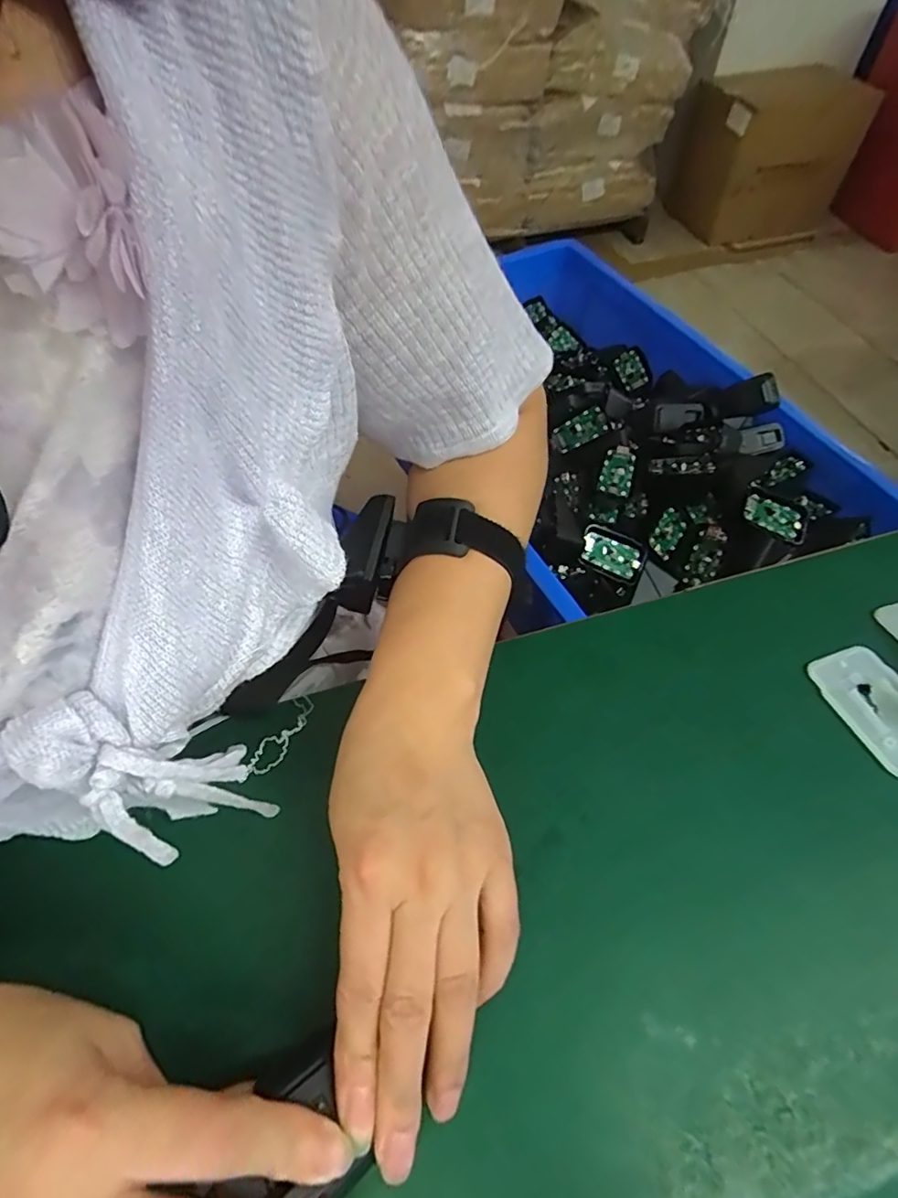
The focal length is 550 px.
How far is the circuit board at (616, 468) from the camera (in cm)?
57.8
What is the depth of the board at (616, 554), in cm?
56.5
